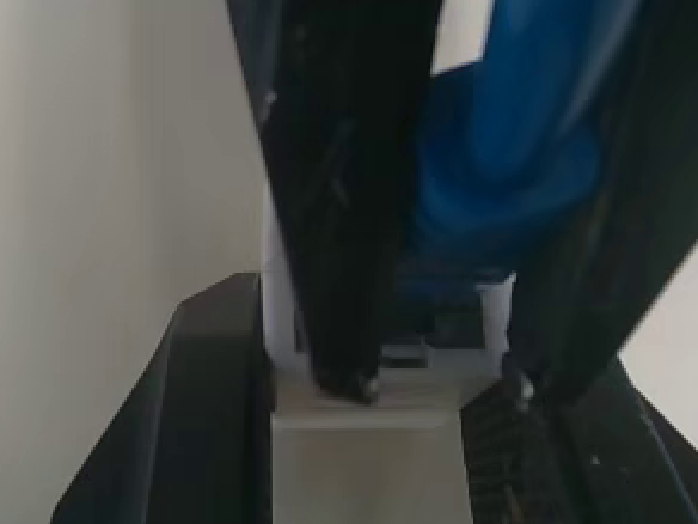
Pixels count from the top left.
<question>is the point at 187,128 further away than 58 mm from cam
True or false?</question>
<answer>True.</answer>
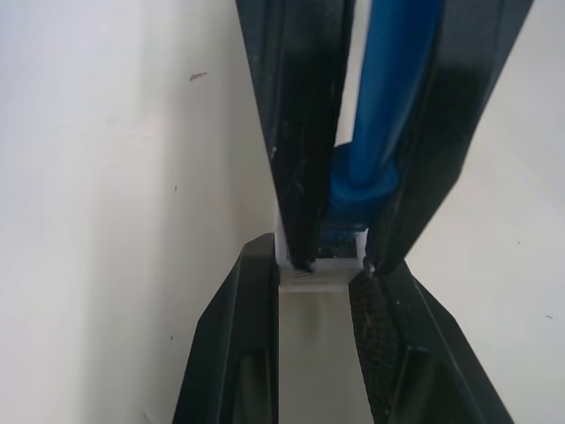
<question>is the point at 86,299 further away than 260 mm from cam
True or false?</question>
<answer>False.</answer>
